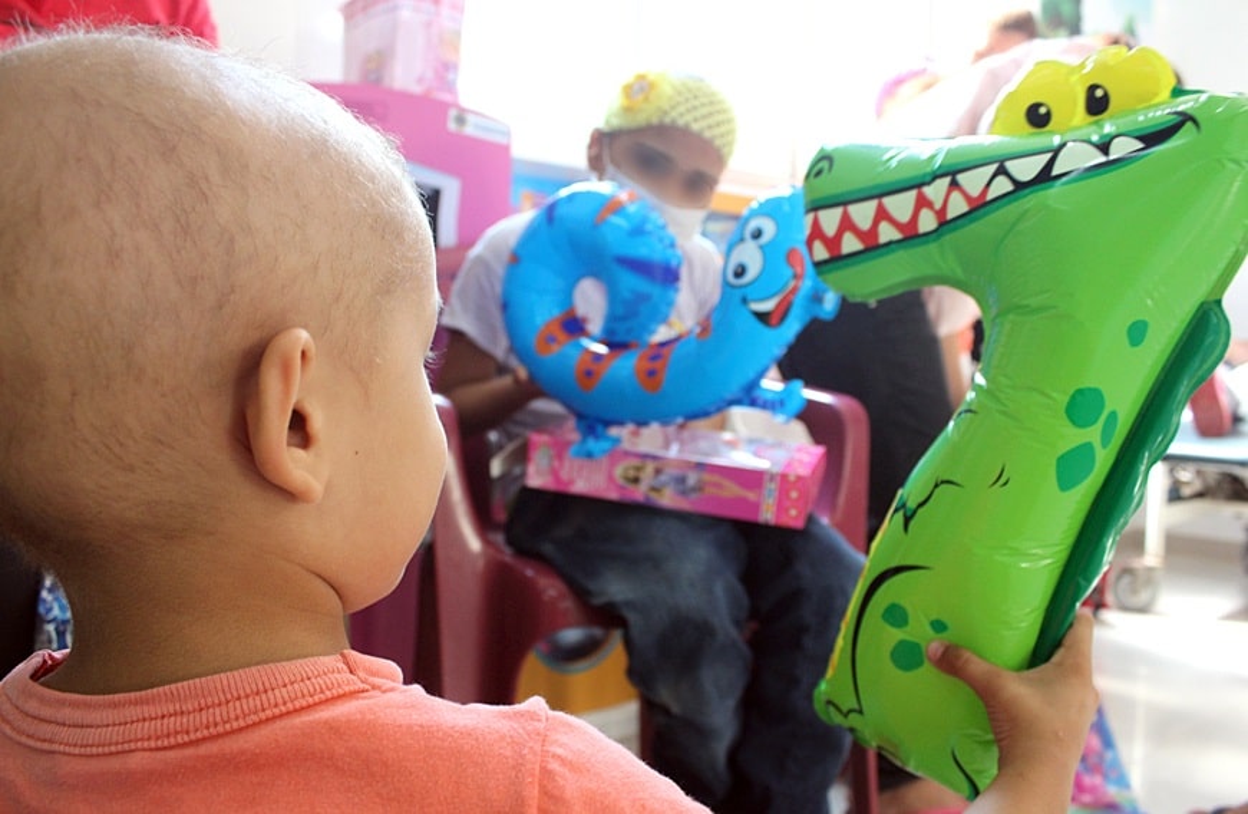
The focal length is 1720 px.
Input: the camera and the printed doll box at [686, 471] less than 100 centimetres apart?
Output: no
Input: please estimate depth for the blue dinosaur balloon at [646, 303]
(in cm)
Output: 179 centimetres
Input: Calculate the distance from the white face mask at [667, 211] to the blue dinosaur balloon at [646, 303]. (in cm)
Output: 25 centimetres
